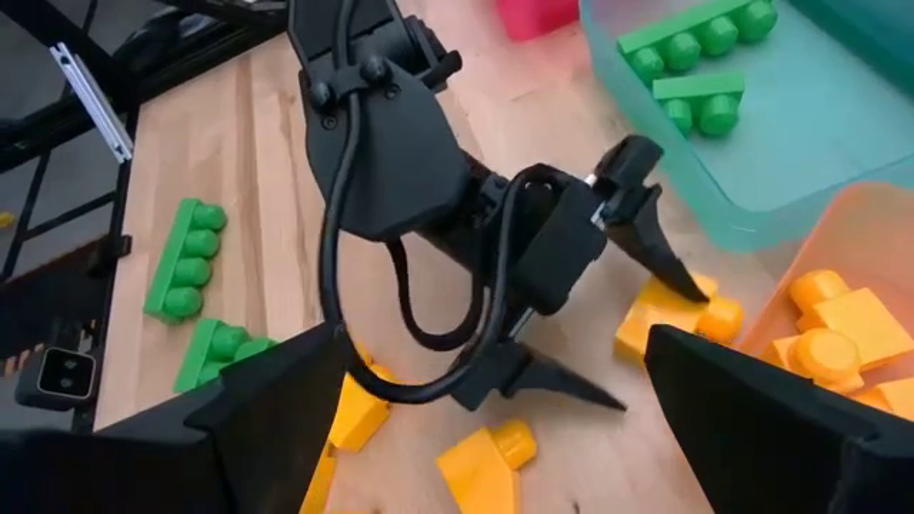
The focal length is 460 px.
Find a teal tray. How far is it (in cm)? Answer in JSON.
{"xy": [820, 137], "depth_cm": 33.7}
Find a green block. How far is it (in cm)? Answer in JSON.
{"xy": [192, 243], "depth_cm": 44.7}
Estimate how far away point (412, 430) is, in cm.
33.0
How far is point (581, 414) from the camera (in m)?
0.30
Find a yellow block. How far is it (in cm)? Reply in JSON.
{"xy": [363, 411], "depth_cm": 31.6}
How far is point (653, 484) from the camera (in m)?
0.27
